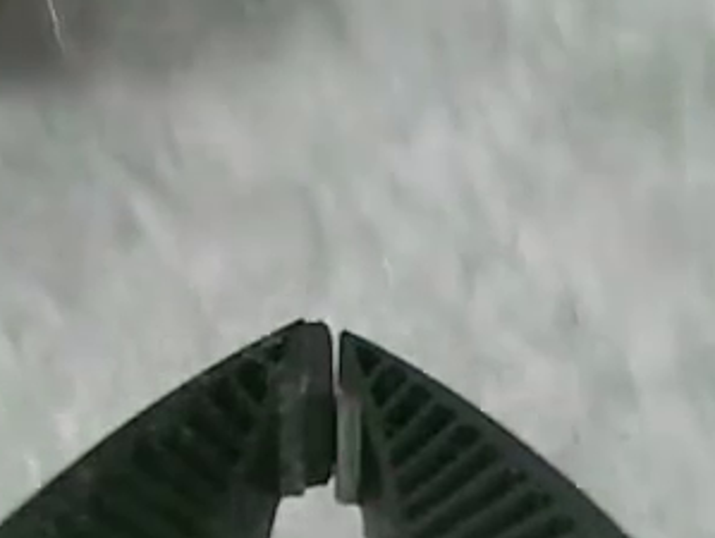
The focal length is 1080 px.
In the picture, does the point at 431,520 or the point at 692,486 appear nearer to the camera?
the point at 431,520

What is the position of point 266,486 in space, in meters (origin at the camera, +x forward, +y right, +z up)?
(0.117, -0.010, -0.023)

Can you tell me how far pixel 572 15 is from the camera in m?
0.181

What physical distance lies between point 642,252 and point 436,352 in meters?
0.044

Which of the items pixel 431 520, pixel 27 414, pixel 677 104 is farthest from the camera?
pixel 27 414

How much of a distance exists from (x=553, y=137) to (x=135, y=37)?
0.075 meters

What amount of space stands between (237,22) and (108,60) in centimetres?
2.3

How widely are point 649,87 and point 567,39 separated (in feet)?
0.057

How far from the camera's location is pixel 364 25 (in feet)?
0.597

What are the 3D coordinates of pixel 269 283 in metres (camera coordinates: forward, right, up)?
(0.204, -0.017, -0.003)

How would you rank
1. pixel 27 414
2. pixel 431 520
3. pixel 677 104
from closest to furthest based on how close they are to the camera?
pixel 431 520
pixel 677 104
pixel 27 414

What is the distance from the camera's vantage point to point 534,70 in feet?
0.607

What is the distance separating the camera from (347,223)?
19.8cm

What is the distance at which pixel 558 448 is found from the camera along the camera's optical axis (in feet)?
0.719

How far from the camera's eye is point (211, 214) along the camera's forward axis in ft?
0.649

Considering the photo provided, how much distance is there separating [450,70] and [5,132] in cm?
7.9

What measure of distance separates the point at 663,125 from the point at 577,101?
0.054 feet

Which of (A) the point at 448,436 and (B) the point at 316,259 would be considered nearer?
(A) the point at 448,436

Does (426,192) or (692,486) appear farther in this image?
(692,486)

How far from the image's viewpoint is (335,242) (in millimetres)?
200

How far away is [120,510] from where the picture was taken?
102 mm

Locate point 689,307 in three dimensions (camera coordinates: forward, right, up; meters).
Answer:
(0.205, 0.064, -0.007)

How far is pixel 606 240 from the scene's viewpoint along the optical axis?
0.653 feet
